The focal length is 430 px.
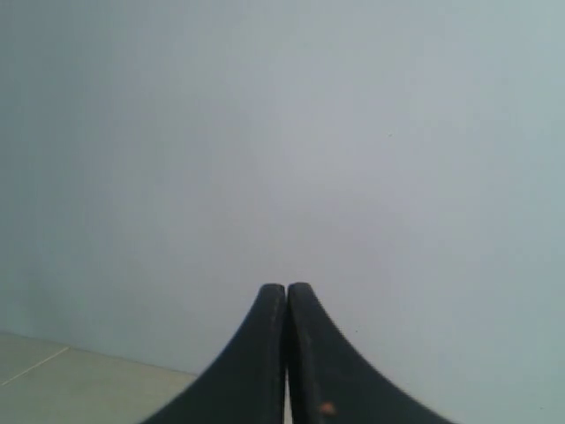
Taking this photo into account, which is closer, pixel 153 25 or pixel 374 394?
pixel 374 394

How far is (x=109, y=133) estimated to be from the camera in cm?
90.6

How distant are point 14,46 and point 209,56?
47.7 centimetres

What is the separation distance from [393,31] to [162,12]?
0.41 m

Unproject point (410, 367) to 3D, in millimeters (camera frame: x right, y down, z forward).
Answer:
(230, 304, 776)

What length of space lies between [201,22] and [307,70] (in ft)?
0.70

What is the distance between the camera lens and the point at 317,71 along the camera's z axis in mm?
718

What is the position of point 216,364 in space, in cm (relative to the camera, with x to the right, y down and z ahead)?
(-1.1, 3.0, 7.8)

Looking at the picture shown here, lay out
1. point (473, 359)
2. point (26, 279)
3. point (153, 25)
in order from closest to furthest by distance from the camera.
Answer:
point (473, 359)
point (153, 25)
point (26, 279)

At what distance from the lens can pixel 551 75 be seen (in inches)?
23.51

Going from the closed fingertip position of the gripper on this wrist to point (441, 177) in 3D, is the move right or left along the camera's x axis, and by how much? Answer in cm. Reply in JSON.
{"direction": "right", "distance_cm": 25.0}

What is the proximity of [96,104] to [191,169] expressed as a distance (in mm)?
246

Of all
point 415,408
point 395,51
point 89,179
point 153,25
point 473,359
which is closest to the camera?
point 415,408

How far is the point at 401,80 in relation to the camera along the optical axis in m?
0.67

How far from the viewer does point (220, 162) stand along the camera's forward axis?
0.83 metres

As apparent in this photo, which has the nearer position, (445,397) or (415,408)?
(415,408)

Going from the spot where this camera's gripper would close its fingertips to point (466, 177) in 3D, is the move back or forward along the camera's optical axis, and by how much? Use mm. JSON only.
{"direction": "forward", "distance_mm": 548}

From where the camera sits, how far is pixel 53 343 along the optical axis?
112.4 cm

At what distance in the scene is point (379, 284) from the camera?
767 millimetres

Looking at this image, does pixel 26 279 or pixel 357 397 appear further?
pixel 26 279

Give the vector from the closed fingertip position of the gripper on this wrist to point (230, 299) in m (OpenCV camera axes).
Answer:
(-0.104, 0.181, 0.773)

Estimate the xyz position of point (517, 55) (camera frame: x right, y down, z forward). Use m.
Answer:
(0.327, -0.193, 0.607)

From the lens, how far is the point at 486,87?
24.85 inches

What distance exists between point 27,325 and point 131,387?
41.7 centimetres

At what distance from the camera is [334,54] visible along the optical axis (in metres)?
0.70

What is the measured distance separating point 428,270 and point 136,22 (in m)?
0.69

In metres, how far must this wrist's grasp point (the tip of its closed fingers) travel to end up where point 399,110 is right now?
0.62
